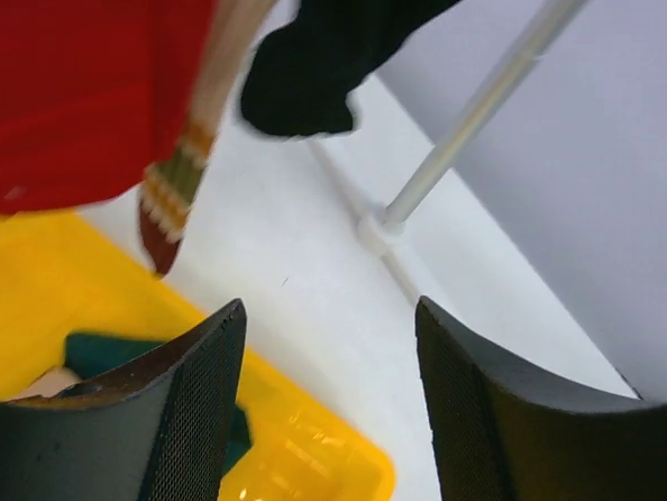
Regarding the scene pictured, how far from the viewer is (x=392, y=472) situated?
0.32m

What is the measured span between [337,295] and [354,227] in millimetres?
95

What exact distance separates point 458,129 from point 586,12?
287mm

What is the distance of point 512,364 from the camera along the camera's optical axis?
0.293ft

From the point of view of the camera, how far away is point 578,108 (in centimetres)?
54.2

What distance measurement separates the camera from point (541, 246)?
0.63 metres

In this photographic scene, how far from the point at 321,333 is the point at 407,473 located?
0.14 m

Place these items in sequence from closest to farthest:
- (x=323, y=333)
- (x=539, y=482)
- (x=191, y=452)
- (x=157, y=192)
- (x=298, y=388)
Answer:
(x=539, y=482) < (x=191, y=452) < (x=157, y=192) < (x=298, y=388) < (x=323, y=333)

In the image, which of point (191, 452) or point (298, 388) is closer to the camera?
point (191, 452)

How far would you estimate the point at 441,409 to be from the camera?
0.11 m

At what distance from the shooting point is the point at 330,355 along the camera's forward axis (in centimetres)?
41.4

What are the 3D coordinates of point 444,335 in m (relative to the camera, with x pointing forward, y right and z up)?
(0.109, 0.027, -0.021)

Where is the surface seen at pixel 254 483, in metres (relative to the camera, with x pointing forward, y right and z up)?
(0.330, -0.060, -0.177)

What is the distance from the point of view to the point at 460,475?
0.314 ft

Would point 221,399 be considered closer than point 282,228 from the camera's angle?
Yes

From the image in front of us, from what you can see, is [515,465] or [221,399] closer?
[515,465]

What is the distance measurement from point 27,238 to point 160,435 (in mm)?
365

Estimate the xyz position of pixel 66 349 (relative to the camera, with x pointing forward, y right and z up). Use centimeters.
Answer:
(31.8, -19.6, -7.3)

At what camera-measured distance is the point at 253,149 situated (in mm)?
514

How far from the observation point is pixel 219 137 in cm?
50.5

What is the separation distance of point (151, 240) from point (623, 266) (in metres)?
0.57

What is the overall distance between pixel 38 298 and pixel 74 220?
73 mm

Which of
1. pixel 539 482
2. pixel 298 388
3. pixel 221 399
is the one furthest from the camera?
pixel 298 388
